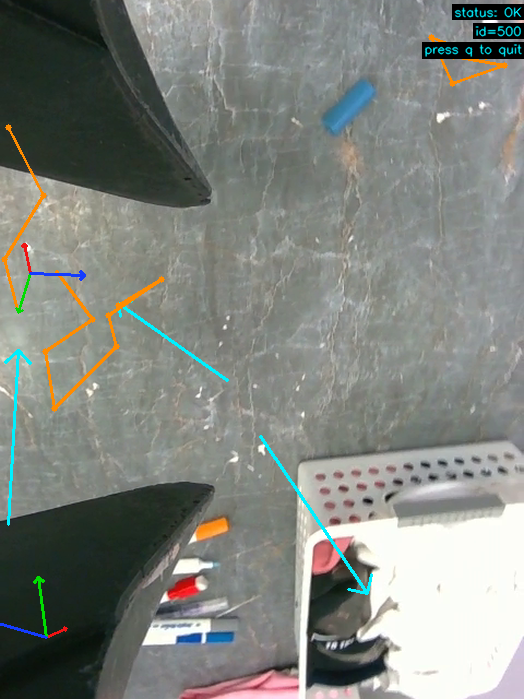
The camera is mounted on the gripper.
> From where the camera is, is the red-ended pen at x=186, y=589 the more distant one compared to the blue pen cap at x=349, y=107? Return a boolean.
true
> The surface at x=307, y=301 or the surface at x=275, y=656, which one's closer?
the surface at x=307, y=301
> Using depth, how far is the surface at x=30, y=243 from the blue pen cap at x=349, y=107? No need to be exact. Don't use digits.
twenty centimetres
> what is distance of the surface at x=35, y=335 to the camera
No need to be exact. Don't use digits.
thirty-one centimetres
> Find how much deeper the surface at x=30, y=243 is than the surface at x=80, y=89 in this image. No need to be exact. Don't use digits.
twenty centimetres
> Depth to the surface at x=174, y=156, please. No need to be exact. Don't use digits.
eleven centimetres
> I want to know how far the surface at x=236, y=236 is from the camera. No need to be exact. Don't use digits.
twenty-nine centimetres
